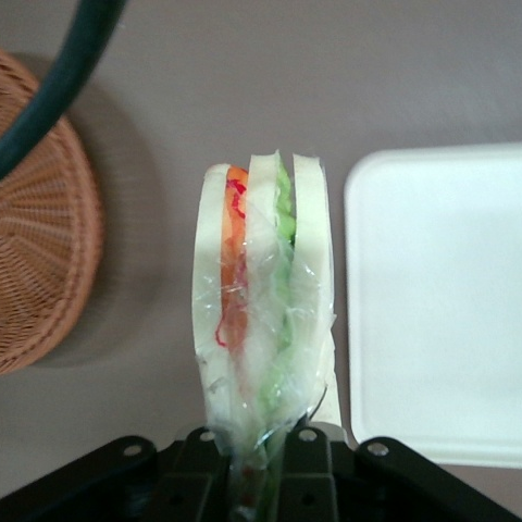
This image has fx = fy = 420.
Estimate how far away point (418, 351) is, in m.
0.360
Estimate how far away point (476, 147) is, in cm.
32.7
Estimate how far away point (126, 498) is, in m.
0.103
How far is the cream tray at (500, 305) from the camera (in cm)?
35.7
